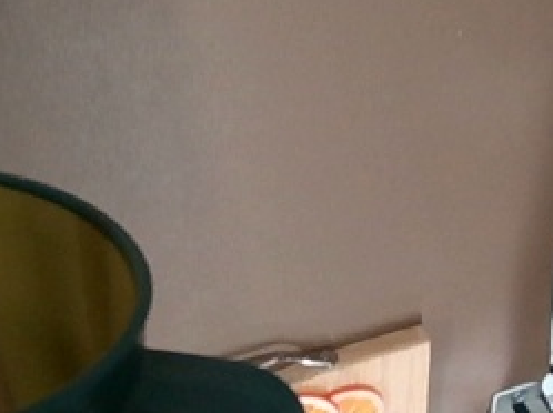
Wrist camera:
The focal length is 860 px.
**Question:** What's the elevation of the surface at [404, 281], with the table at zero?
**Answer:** It's 0.0 inches up.

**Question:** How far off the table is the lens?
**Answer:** The camera is at 13.5 inches.

